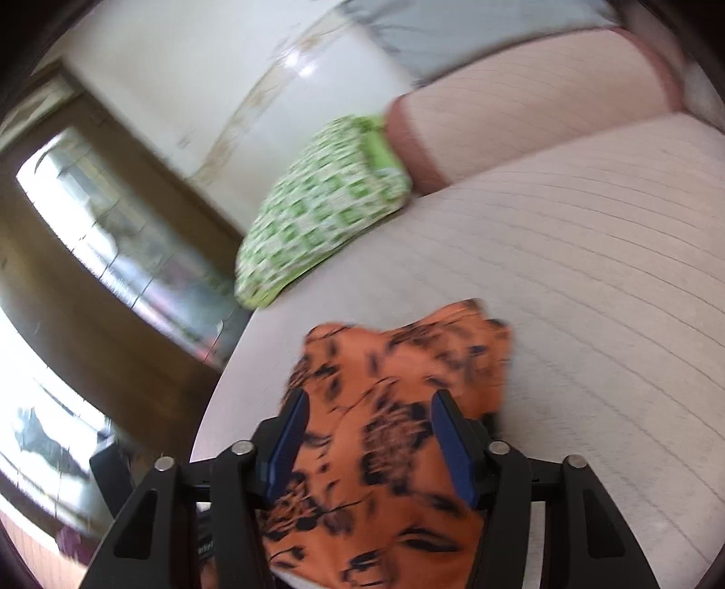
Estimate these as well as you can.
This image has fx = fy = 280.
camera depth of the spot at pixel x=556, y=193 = 28.9 cm
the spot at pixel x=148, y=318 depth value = 80.0 cm
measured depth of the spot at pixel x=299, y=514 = 16.3 cm
